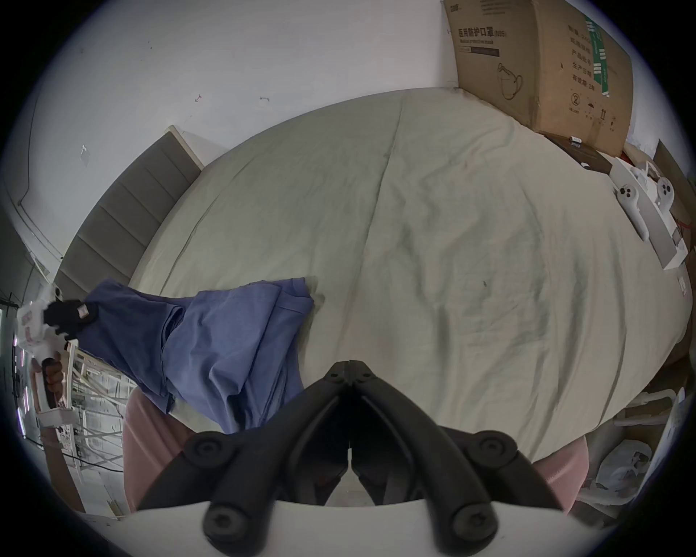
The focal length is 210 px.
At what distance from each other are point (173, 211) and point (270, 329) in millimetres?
928

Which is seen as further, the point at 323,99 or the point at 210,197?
the point at 323,99

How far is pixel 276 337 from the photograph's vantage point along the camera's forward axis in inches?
7.38

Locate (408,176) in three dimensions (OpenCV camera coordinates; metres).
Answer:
(0.091, -0.155, 0.278)

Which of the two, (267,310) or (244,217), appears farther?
(244,217)

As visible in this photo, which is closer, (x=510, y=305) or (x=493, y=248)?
(x=510, y=305)

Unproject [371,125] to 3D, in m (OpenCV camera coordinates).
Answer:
(0.061, -0.393, 0.432)

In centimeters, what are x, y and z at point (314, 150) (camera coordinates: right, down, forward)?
(-8.2, -31.1, 43.2)

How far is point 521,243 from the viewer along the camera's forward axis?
17.6 cm

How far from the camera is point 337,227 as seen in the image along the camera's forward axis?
0.260m

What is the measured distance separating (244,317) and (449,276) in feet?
0.716

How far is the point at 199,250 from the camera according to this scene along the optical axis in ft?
1.190

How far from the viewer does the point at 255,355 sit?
0.183m

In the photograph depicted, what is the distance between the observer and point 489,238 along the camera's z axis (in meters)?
0.192

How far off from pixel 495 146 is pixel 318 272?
0.405 metres

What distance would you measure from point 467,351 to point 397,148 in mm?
359

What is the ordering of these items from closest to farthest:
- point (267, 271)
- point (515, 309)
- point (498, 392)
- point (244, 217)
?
point (498, 392) → point (515, 309) → point (267, 271) → point (244, 217)

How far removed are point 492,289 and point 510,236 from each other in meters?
0.078

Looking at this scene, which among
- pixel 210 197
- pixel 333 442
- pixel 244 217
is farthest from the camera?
pixel 210 197

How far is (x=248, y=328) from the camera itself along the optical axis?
0.650 feet

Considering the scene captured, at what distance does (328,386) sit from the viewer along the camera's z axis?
79mm

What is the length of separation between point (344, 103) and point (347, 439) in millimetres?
1014

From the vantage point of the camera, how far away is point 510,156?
0.822ft
